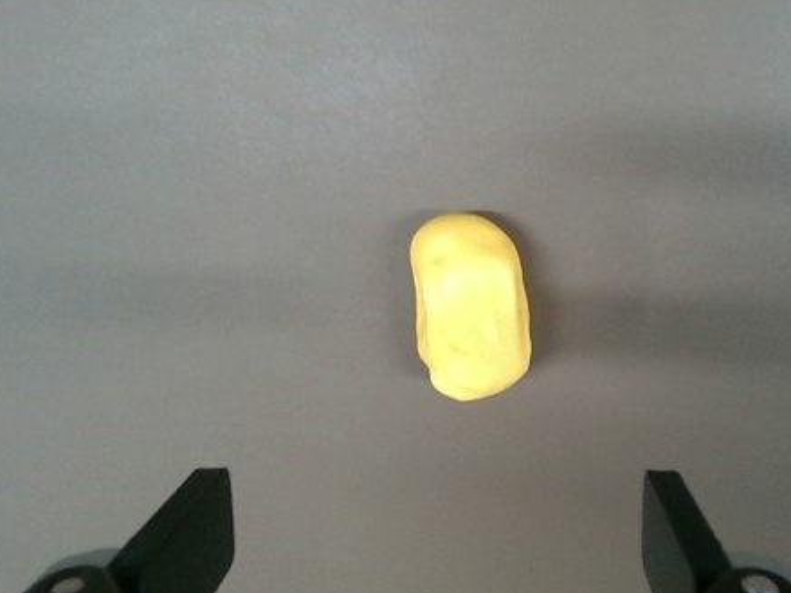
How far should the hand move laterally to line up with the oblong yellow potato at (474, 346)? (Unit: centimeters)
0.6 centimeters to the right
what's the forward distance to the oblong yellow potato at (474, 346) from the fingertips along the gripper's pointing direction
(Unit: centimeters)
14.9 centimeters
